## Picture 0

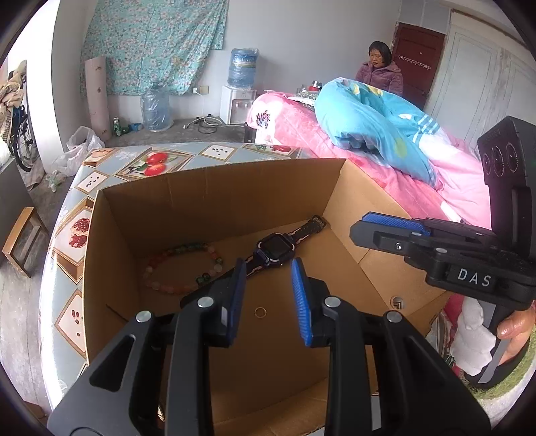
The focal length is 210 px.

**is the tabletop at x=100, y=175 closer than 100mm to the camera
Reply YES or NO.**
NO

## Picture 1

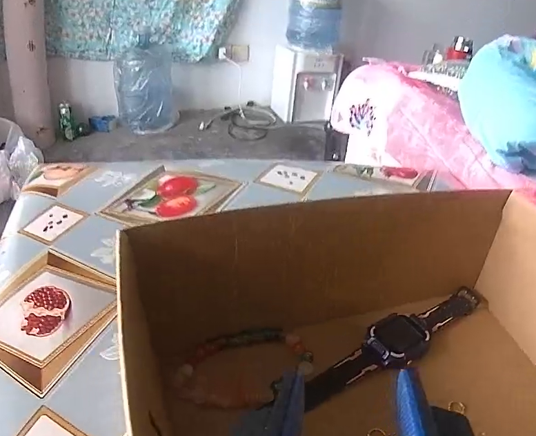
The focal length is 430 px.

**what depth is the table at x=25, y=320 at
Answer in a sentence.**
From the viewpoint of this photo, the table at x=25, y=320 is 325mm away.

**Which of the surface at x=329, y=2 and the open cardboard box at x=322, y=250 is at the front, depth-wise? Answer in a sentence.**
Between the open cardboard box at x=322, y=250 and the surface at x=329, y=2, the nearer to the camera turns out to be the open cardboard box at x=322, y=250.

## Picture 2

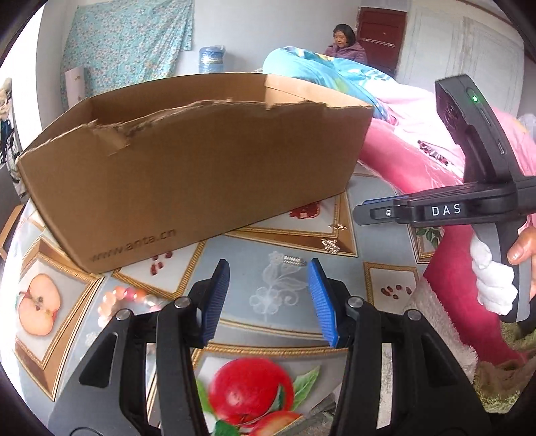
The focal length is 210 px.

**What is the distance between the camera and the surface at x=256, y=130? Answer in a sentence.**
The z-distance from the camera to the surface at x=256, y=130 is 126mm.

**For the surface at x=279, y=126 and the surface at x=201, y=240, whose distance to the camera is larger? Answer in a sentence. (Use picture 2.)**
Out of the surface at x=279, y=126 and the surface at x=201, y=240, the one further from the camera is the surface at x=201, y=240.

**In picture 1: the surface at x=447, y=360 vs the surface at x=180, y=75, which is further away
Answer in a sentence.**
Of the pair the surface at x=447, y=360 and the surface at x=180, y=75, the one farther out is the surface at x=180, y=75.

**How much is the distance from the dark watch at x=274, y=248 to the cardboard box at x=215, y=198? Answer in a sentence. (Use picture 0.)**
The straight-line distance between the dark watch at x=274, y=248 and the cardboard box at x=215, y=198 is 98mm.

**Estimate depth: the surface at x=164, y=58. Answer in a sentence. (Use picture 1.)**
The surface at x=164, y=58 lies at roughly 1847mm from the camera.

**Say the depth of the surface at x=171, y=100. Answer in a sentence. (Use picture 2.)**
Seen from the camera, the surface at x=171, y=100 lies at a depth of 251mm.

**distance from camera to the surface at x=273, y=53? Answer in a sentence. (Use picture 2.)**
From the lens, the surface at x=273, y=53 is about 509mm away.

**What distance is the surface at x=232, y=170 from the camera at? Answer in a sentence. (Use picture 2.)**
The estimated depth of the surface at x=232, y=170 from the camera is 138mm.

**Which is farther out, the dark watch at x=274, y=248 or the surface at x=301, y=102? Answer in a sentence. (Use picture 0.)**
Ranking the dark watch at x=274, y=248 and the surface at x=301, y=102 by depth, the farther comes out as the surface at x=301, y=102.

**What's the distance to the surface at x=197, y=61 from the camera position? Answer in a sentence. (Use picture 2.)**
Along the camera's viewing axis, the surface at x=197, y=61 is 1538mm out.

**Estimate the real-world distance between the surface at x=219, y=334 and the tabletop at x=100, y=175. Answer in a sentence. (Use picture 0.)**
The direct distance between the surface at x=219, y=334 and the tabletop at x=100, y=175 works out to 444mm.

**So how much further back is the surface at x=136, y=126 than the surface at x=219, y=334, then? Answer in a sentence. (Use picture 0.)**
The additional distance from the camera to the surface at x=136, y=126, beyond the surface at x=219, y=334, is 1434mm.

